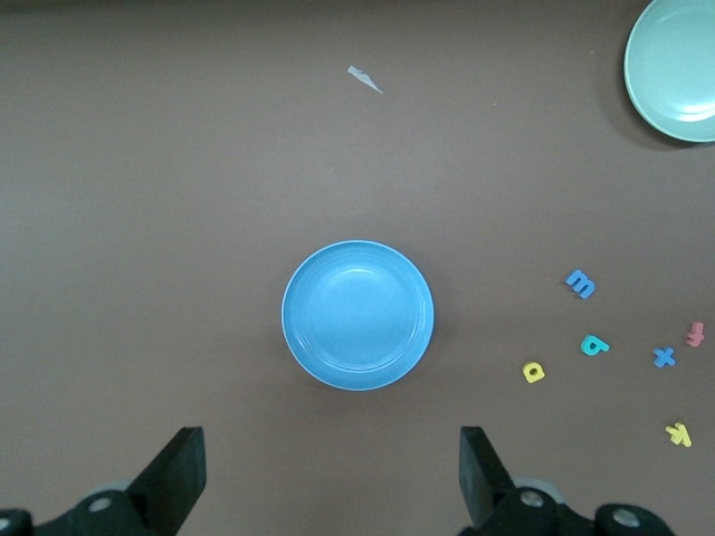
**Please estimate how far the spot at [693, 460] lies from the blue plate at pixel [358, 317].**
approx 50.3 centimeters

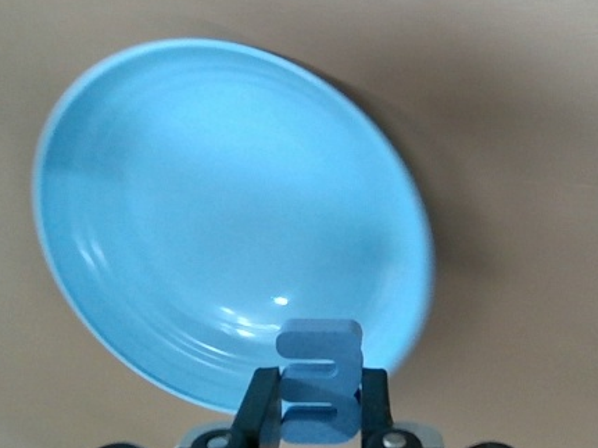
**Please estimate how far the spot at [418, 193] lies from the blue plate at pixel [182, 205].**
approx 11.8 centimeters

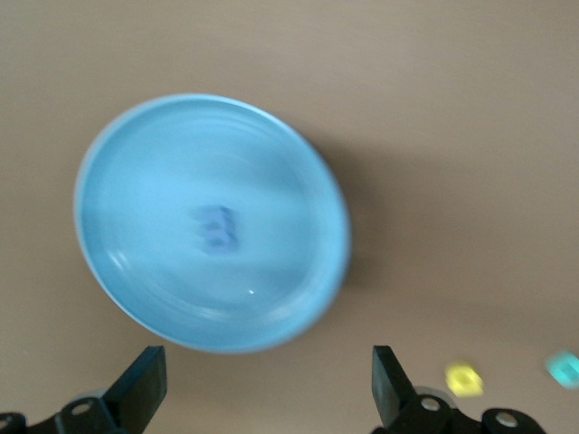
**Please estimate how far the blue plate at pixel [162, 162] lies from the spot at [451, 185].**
approx 21.1 centimeters

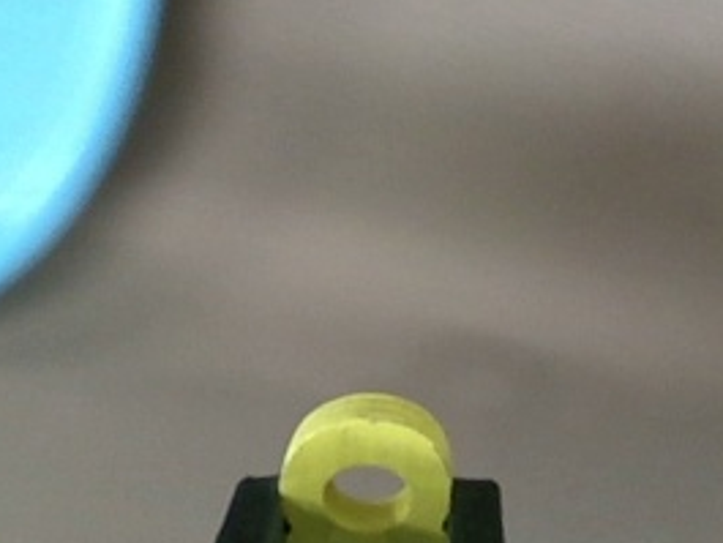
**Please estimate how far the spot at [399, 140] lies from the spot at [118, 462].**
approx 10.4 centimeters

